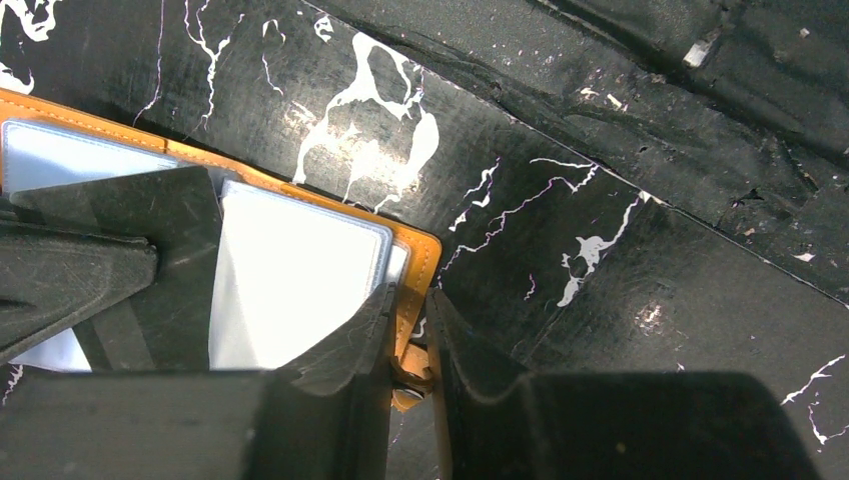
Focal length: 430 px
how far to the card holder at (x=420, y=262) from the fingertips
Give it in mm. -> 12 mm
